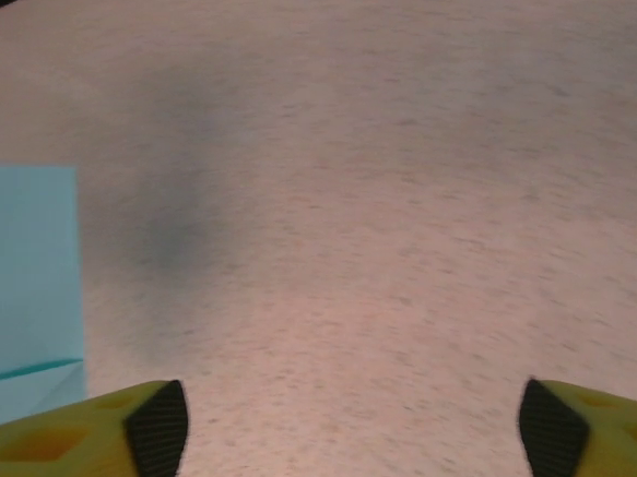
### Can you see if the blue paper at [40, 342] is left of the fingertips? Answer yes or no.
yes

### Along the approach vector, what's the offset from the TCP to the blue paper?
Still 10.6cm.

